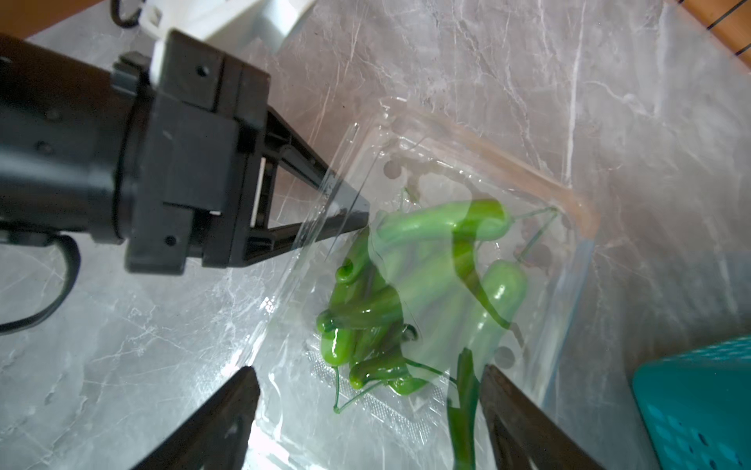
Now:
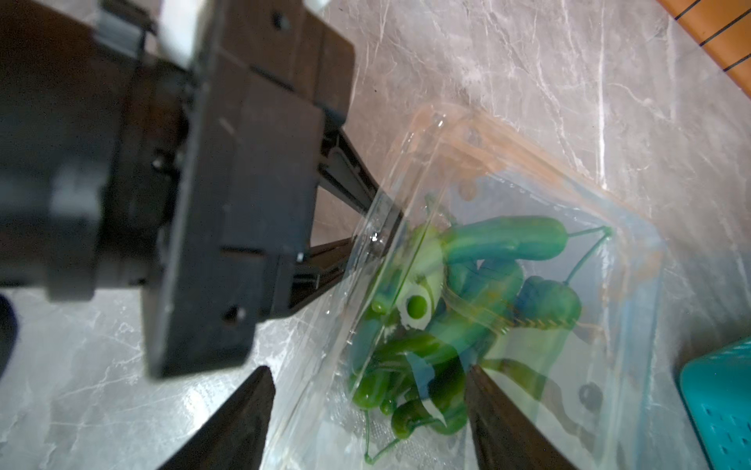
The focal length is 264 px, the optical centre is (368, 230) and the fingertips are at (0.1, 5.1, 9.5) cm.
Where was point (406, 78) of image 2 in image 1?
[373, 92]
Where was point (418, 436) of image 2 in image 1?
[378, 398]
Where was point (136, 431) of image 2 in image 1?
[141, 391]
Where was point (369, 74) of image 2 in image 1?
[339, 91]
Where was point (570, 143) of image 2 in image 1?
[535, 146]
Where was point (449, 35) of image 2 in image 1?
[417, 47]
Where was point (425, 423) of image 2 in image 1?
[383, 381]
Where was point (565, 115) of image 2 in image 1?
[532, 118]
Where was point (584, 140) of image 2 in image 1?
[551, 142]
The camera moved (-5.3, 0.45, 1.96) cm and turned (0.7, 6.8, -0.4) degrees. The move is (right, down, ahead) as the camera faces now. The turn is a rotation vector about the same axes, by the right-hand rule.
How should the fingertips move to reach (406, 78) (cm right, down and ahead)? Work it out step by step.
Same point in image 1: (373, 92)
Lens distortion: small
Corrected for the turn = (373, 92) rotated by (-0.7, -6.8, 0.4) degrees = (343, 95)
Shift in x = 343 - 406 = -63 px
Pixels from centre = 343 - 368 = -25 px
Depth = (focal length * move right - pixels from centre * move ahead) / shift = (264 * (-5.3) - (-25) * 1.96) / (-63) = (-1399.2 - (-49)) / (-63) = -1350.2 / (-63) = 21.4 cm
Right of the camera ~ 3.2 cm
Down from the camera ~ -11.5 cm
Offset = (right, down, depth) - fingertips = (3.2, -11.5, 21.4) - (0.1, 5.1, 9.5) = (3.1, -16.6, 11.9) cm
Between the fingers? no
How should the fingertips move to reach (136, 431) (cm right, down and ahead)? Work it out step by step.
Same point in image 1: (141, 391)
Lens distortion: small
Corrected for the turn = (141, 391) rotated by (-0.7, -6.8, 0.4) degrees = (76, 414)
Shift in x = 76 - 136 = -60 px
Pixels from centre = 76 - 368 = -292 px
Depth = (focal length * move right - pixels from centre * move ahead) / shift = (264 * (-5.3) - (-292) * 1.96) / (-60) = (-1399.2 - (-572.32)) / (-60) = -826.88 / (-60) = 13.8 cm
Right of the camera ~ -12.2 cm
Down from the camera ~ 9.8 cm
Offset = (right, down, depth) - fingertips = (-12.2, 9.8, 13.8) - (0.1, 5.1, 9.5) = (-12.3, 4.7, 4.3) cm
Between the fingers? no
